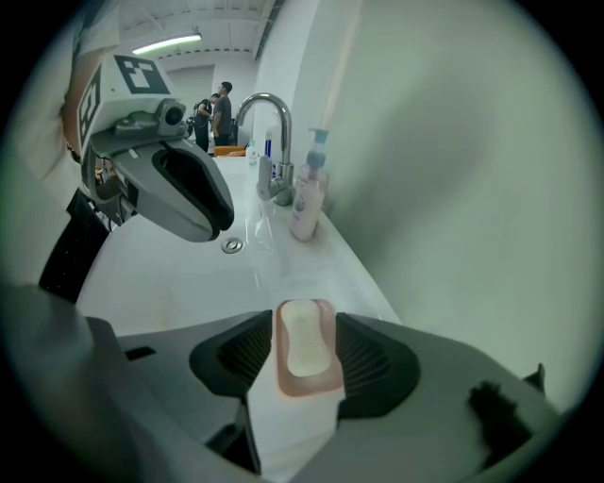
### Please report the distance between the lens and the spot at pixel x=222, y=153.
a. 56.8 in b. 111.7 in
a.

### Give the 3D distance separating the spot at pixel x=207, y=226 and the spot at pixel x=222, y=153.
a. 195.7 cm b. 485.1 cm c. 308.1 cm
a.

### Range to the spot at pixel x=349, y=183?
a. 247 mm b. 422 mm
b.

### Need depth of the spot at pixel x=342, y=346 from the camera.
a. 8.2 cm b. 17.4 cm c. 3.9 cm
a.

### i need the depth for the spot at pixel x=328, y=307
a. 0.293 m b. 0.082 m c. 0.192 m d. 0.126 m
c.

